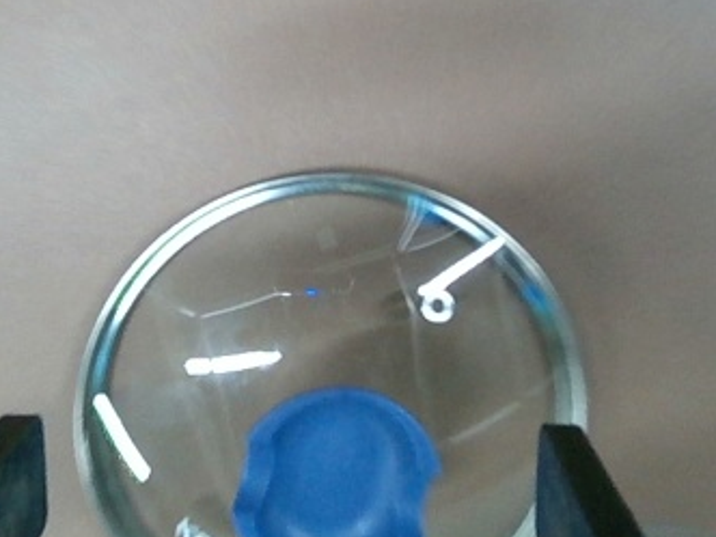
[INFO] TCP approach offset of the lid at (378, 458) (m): 0.07
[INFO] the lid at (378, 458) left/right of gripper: right
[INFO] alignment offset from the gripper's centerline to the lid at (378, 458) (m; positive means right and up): 0.02, -0.03
